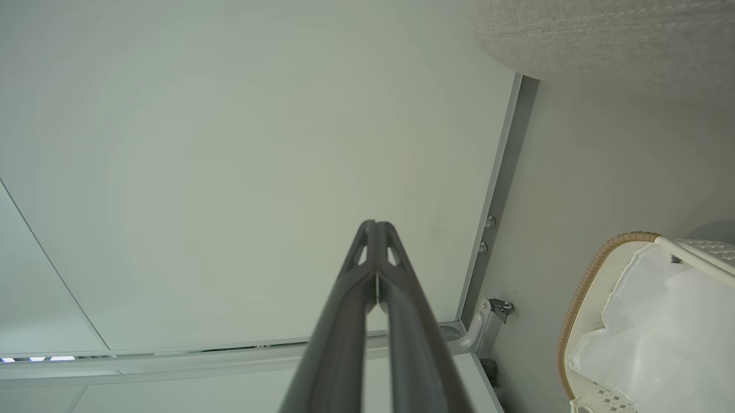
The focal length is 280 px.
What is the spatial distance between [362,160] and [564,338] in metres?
0.500

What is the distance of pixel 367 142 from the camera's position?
25.43 inches

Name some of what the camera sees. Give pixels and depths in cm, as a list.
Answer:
- basket (637, 320): 37.7 cm

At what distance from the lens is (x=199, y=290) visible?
29.93 inches

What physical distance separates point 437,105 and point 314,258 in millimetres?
496

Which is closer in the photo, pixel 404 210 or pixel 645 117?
pixel 645 117

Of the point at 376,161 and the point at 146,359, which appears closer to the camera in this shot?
the point at 376,161

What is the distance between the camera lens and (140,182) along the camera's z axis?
60.2cm

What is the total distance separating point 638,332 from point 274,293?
2.545ft

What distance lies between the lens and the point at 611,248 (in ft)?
1.113

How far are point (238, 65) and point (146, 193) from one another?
1.160 ft

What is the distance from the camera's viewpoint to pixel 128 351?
828 millimetres

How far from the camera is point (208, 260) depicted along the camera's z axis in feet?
2.358

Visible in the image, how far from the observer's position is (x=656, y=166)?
0.411 meters

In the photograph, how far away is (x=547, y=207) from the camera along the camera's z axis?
0.640 m

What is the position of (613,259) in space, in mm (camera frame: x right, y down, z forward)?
(312, 67, 348)

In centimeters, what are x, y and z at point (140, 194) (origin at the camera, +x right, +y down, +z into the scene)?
(-50.2, -2.7, 61.4)

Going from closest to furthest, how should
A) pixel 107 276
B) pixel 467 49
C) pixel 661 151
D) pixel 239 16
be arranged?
pixel 661 151 < pixel 239 16 < pixel 467 49 < pixel 107 276
